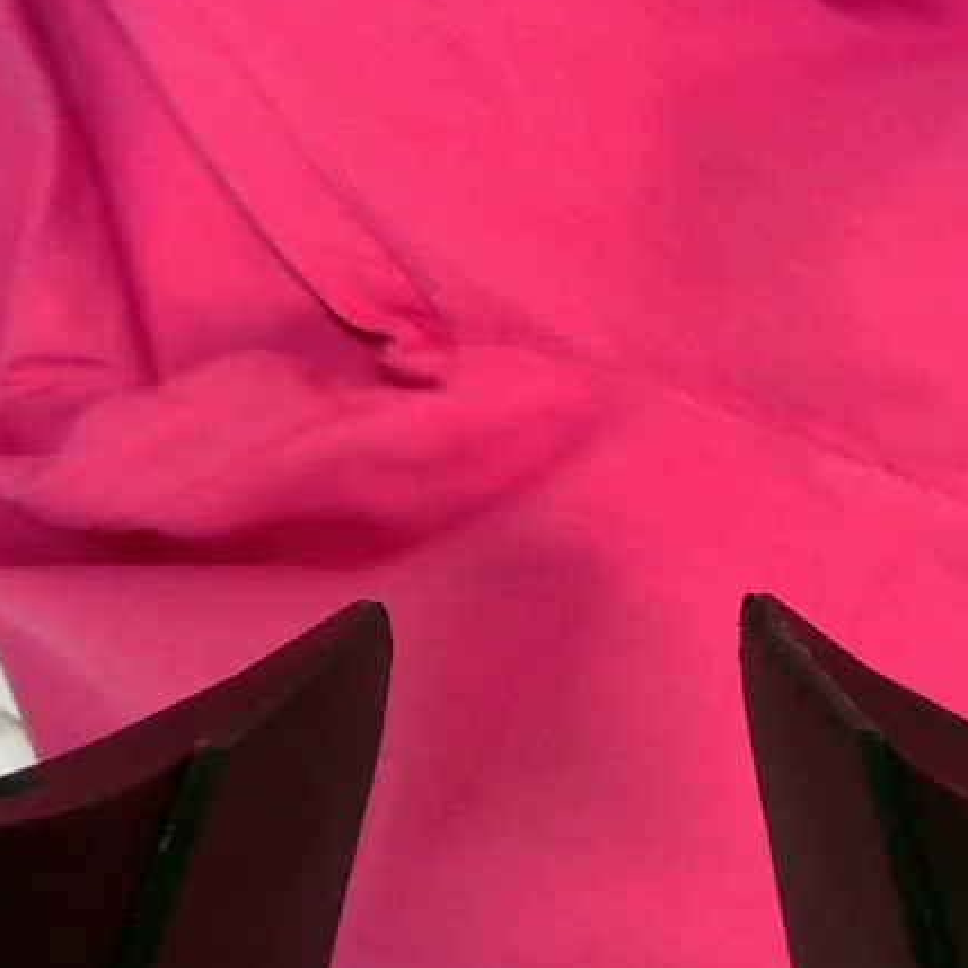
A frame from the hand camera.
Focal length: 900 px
left or right for the trousers at (614, 292)

right

how far till the fingertips are even with the trousers at (614, 292)
(Unit: metres)

0.111

